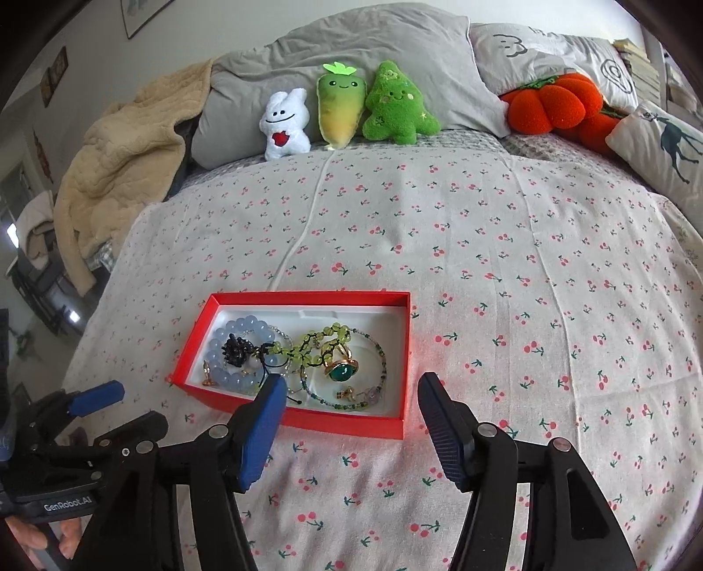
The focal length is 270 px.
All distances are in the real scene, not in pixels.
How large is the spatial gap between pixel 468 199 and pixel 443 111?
1.217 ft

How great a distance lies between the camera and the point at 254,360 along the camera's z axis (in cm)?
19.0

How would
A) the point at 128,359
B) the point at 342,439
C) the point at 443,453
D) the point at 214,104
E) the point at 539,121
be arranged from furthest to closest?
the point at 214,104 > the point at 539,121 > the point at 128,359 > the point at 342,439 > the point at 443,453

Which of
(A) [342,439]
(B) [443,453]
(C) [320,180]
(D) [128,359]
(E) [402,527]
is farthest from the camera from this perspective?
(C) [320,180]

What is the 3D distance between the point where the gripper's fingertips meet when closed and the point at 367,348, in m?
0.063

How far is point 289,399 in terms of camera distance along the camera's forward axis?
6.95 inches

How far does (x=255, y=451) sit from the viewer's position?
0.072m

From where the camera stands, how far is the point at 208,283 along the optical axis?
0.318 m

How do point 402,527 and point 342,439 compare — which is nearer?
point 402,527

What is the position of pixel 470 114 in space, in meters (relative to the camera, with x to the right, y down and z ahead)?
(0.287, -0.476, 0.491)

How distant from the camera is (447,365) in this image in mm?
204

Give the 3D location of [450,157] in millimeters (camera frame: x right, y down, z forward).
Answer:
(149, -232, 349)

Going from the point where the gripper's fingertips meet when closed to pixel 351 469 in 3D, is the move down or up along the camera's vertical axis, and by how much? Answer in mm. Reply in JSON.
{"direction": "down", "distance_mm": 76}

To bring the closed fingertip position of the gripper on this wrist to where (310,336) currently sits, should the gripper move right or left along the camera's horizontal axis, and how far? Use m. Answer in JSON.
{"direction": "left", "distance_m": 0.032}

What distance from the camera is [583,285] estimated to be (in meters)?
0.216

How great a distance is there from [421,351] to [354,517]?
0.140 m

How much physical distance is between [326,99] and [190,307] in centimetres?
48.9

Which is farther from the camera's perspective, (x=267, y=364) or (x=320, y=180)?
(x=320, y=180)

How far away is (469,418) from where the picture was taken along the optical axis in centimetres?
7.9

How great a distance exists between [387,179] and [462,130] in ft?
1.318

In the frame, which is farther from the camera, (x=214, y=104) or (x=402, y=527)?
(x=214, y=104)

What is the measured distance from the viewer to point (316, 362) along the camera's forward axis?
0.170 metres

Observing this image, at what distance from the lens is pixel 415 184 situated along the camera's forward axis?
33.1 cm

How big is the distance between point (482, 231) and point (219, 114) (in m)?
0.750

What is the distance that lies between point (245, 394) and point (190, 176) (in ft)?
2.960

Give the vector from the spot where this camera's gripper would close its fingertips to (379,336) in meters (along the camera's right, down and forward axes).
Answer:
(0.018, -0.017, 0.063)

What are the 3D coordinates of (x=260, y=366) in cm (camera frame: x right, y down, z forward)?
(-6.7, 4.2, 18.6)
